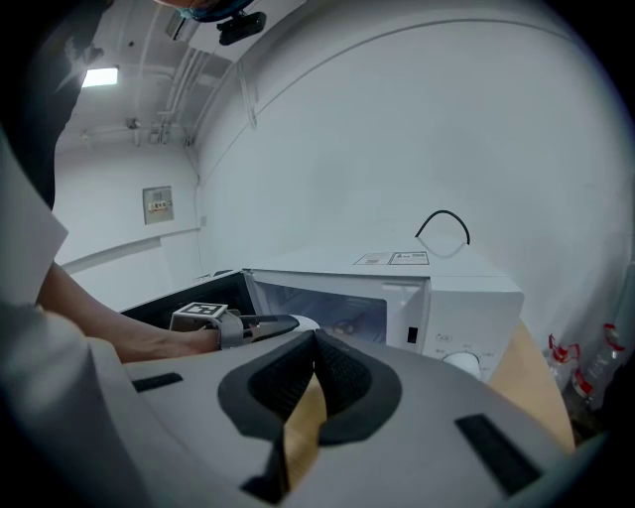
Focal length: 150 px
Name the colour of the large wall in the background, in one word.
White

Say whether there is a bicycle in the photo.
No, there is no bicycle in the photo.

Please tell me the depth of pixel x=189, y=195 as seen from the camera. Roughly is fine.
70 inches.

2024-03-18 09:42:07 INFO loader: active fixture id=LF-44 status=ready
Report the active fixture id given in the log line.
The active fixture id is LF-44.

Distance from camera to pixel x=329, y=302: does it exceed 30 inches?
No.

Who's farther from the camera here, pixel x=402, y=199 or the microwave at x=437, y=299?
Pixel x=402, y=199.

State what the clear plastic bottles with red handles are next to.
The clear plastic bottles are next to the wall, to the right of the microwave.

